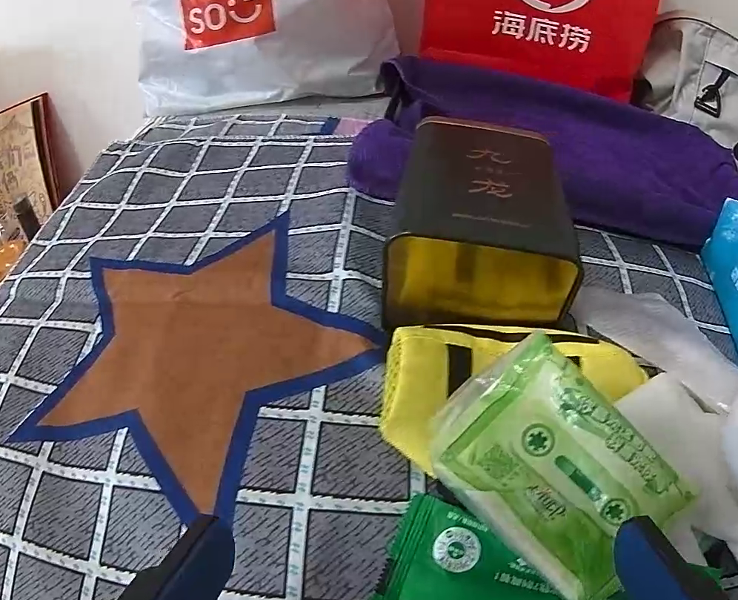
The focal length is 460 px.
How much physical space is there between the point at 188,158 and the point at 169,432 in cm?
24.1

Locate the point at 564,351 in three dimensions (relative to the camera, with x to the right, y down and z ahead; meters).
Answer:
(0.082, 0.020, 0.177)

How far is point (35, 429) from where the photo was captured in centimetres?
17.0

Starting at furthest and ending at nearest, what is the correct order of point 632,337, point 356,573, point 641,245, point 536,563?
point 641,245
point 632,337
point 356,573
point 536,563

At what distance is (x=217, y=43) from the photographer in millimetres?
334

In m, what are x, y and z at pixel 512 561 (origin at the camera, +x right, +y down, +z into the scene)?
(0.049, 0.089, 0.133)

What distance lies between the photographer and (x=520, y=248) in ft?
0.54

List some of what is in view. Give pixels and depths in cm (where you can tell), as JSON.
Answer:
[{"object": "purple towel", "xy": [619, 165], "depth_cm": 34.6}, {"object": "brown star", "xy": [195, 349], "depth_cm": 20.4}, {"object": "white Miniso bag", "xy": [240, 0]}, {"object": "light green tissue packet", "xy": [559, 460], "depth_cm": 11.5}, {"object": "dark tin box", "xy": [484, 222], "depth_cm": 17.5}, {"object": "checked cloth", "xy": [61, 506], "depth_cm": 14.8}]

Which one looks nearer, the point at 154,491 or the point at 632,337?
the point at 154,491

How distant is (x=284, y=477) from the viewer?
0.531 feet

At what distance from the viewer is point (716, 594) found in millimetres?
53

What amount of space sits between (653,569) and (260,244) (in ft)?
0.79

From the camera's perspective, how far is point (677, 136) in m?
0.39

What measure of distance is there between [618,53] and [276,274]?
404mm

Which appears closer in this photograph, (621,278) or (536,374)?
(536,374)

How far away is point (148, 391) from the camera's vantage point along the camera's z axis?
0.19m

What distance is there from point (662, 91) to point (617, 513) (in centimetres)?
49.5

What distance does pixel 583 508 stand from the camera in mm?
107
